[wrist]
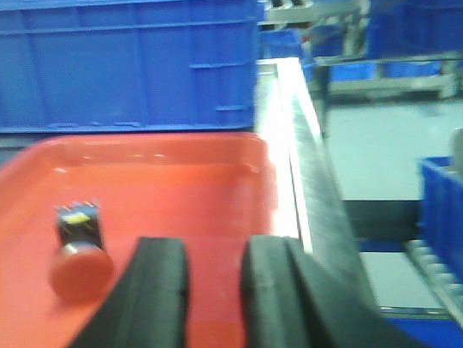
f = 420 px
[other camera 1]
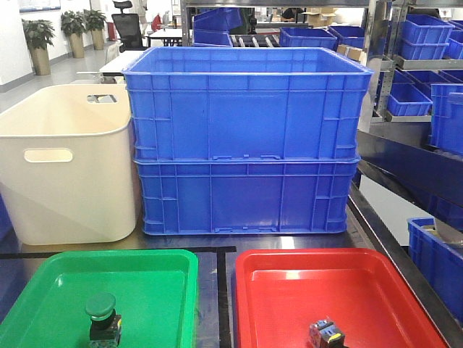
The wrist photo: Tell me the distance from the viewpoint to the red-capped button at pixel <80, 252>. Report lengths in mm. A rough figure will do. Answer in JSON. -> {"value_mm": 259}
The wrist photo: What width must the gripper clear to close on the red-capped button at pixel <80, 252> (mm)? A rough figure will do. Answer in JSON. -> {"value_mm": 31}
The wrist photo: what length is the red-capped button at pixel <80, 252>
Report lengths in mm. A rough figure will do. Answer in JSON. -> {"value_mm": 68}
